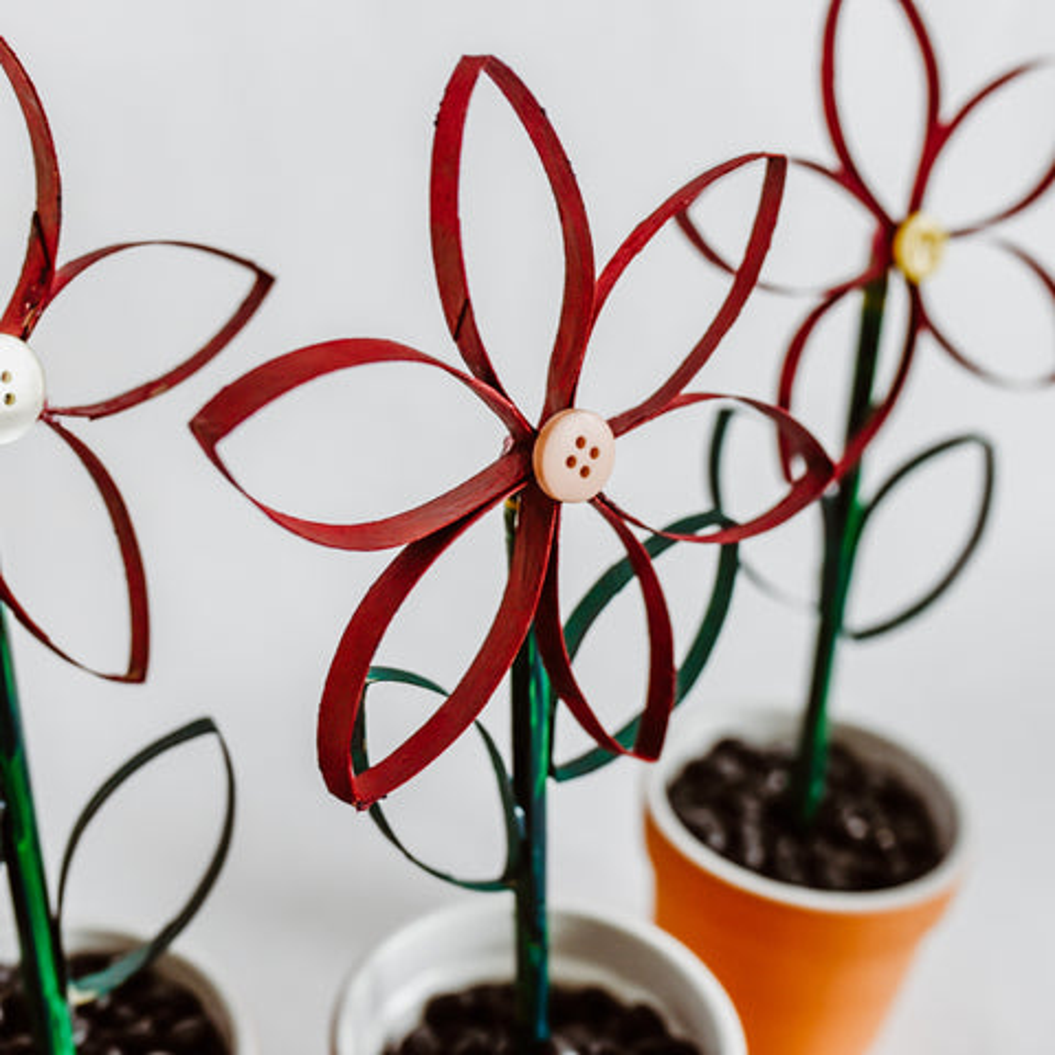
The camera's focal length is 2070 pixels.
> Quick one: depth of the red paper flower located at [515, 467]?
A) 34 cm
B) 108 cm
C) 61 cm
D) 194 cm
A)
> Quick one: is the flower petal loop located at [453, 227] under 6 cm wide?
A) No
B) Yes
B)
> What is the real-world size of the flower petal loop located at [453, 227] at its longest?
A) 10 cm
B) 6 cm
B)
> Measure the width of the red paper flower located at [515, 467] from the image.
A) 23 cm
B) 8 cm
C) 16 cm
D) 12 cm
D)
> Let me know the length of the white pot rim located at [787, 891].
A) 8 cm
B) 19 cm
C) 5 cm
D) 12 cm
A)
